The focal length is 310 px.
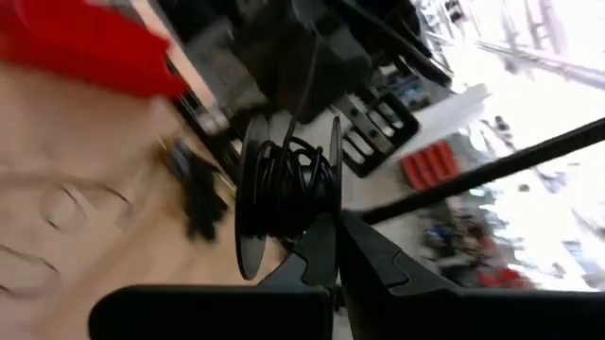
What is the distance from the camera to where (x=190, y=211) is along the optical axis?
0.603 meters

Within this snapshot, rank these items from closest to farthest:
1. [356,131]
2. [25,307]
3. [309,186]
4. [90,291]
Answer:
[309,186] < [356,131] < [25,307] < [90,291]

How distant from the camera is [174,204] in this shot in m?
0.590

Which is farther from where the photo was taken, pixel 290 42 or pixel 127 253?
pixel 127 253

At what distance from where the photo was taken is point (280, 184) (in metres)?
0.120

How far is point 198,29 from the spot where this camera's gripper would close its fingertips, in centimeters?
16.7

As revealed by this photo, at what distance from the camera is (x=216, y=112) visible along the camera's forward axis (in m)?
0.808

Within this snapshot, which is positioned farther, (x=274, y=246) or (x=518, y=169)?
(x=274, y=246)

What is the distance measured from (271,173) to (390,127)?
120 millimetres

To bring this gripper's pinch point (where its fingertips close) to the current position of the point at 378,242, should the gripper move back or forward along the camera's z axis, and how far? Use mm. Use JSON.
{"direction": "back", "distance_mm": 32}

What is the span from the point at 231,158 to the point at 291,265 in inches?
28.54

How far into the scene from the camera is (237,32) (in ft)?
0.626

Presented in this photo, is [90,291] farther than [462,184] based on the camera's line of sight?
No

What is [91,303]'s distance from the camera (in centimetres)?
40.6

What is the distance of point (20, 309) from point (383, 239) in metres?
0.465

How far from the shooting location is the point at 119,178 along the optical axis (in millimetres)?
517

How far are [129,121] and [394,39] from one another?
1.796ft

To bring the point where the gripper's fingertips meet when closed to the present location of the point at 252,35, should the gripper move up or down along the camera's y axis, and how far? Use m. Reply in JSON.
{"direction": "up", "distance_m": 0.103}

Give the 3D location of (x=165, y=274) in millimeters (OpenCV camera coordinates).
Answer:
(-234, 172, 514)

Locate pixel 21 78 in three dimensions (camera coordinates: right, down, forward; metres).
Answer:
(-0.426, -0.141, 0.456)

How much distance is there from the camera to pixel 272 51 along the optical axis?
0.609 ft

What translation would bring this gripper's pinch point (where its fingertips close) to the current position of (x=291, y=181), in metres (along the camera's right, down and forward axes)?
(-0.015, -0.015, 0.014)

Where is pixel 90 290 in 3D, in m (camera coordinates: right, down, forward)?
(-0.291, 0.161, 0.412)

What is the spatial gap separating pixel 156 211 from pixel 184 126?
0.798ft

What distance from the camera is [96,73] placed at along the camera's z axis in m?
0.515

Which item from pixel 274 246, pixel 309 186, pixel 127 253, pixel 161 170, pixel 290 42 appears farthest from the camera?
pixel 274 246

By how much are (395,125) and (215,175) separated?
556 mm
